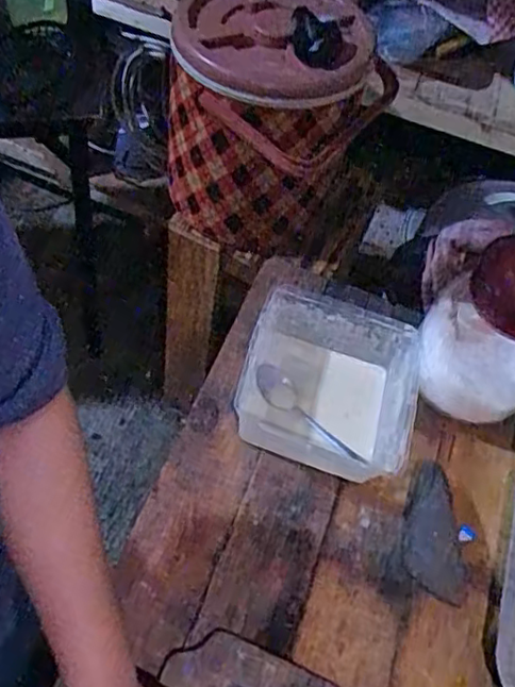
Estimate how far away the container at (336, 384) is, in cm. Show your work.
Endpoints: (243, 363), (415, 414)
Actual size ≈ 18.8 cm
Size in the image = √((415 − 243)² + (414 − 363)²) = 179 px
Focal length ≈ 660 px
Depth = focal length × actual size / size in the image = 660 × 18.8 / 179 = 69.3 cm
